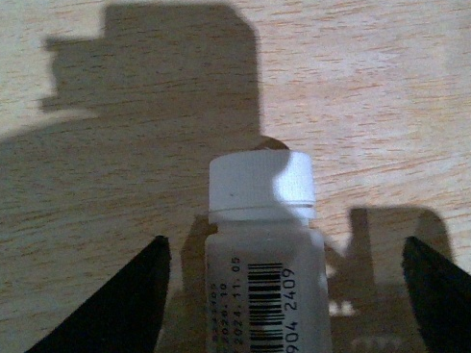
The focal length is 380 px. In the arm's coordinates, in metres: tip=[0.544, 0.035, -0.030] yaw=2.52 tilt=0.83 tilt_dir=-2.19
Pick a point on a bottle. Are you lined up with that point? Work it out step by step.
Bottle: pixel (264, 306)
Where the gripper would land if lowered vertically: (284, 251)
Gap right in the image ≈ -0.006 m
Gap up in the image ≈ -0.013 m
Image right, in the arm's axes = (cos(yaw), sin(yaw)) = (cos(2.52), sin(2.52)) = (-0.813, 0.582)
Image up, in the arm's axes = (-sin(yaw), cos(yaw)) = (-0.582, -0.813)
Move = gap right × image right + gap up × image up = -0.006 × (-0.813, 0.582) + (-0.013) × (-0.582, -0.813) = (0.012, 0.007) m
New position = tip + move = (0.544, 0.035) + (0.012, 0.007) = (0.556, 0.042) m
Distance to move = √(0.012² + 0.007²) = 0.014 m
Lined up (within 0.02 m)? 0.014 < 0.02, so yes
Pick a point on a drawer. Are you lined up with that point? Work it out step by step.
Drawer: pixel (380, 56)
Where the gripper would land if lowered vertically: (284, 251)
Gap right in the image ≈ 0.032 m
Gap up in the image ≈ 0.064 m
Image right, in the arm's axes = (cos(yaw), sin(yaw)) = (cos(2.52), sin(2.52)) = (-0.813, 0.582)
Image up, in the arm's axes = (-sin(yaw), cos(yaw)) = (-0.582, -0.813)
Move = gap right × image right + gap up × image up = 0.032 × (-0.813, 0.582) + 0.064 × (-0.582, -0.813) = (-0.063, -0.033) m
New position = tip + move = (0.544, 0.035) + (-0.063, -0.033) = (0.481, 0.002) m
Distance to move = √((-0.063)² + (-0.033)²) = 0.071 m
Lined up (within 0.02 m)? 0.071 ≥ 0.02, so no
